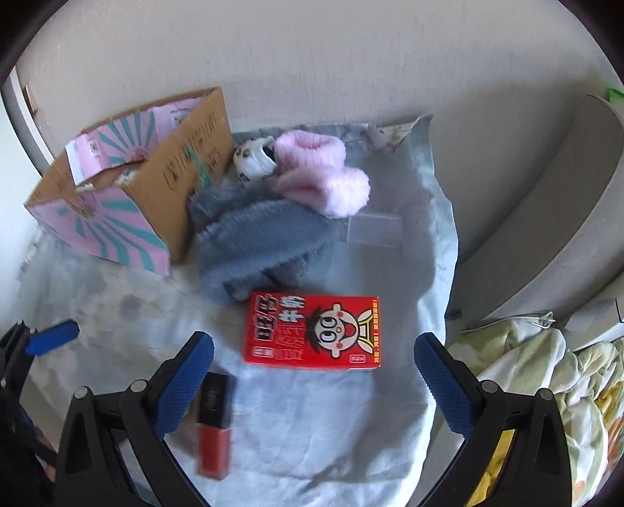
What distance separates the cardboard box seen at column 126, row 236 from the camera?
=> 0.151 m
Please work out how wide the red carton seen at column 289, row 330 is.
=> 0.047 m
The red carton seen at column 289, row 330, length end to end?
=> 0.085 m
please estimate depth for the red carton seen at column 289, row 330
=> 0.145 m
